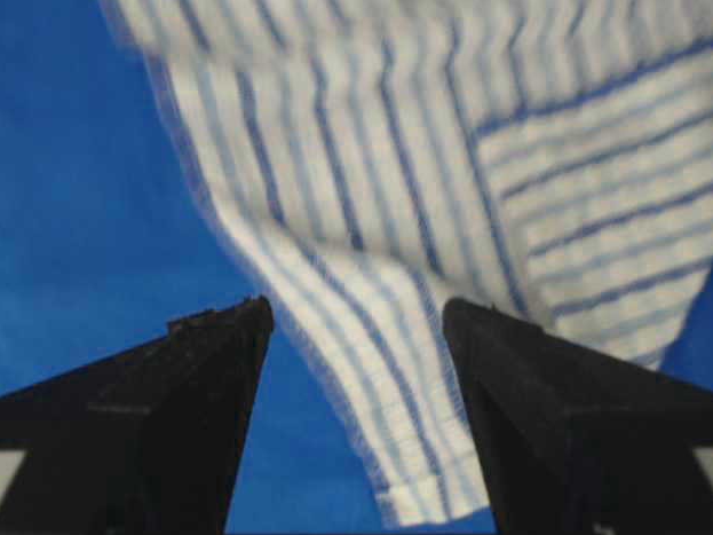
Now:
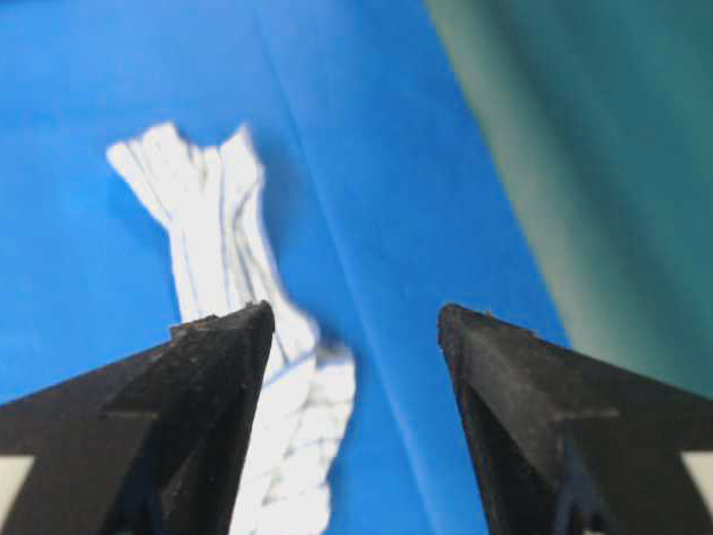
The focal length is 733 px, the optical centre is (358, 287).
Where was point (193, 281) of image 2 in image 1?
out of view
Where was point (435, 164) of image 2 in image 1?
out of view
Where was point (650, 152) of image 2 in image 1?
out of view
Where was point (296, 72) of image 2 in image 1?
out of view
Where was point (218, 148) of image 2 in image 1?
out of view
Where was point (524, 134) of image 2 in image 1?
out of view
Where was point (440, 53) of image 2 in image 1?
out of view
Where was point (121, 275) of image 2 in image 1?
out of view
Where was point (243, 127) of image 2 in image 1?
out of view
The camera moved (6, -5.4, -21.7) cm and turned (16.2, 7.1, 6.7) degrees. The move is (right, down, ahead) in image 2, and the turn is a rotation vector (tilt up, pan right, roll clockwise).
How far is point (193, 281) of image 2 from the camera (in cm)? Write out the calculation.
Same point in image 1: out of view, so can't triangulate
Estimated depth ≈ 50.0 cm
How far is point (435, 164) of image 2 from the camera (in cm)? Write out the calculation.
Same point in image 1: out of view, so can't triangulate
Estimated depth ≈ 57.0 cm
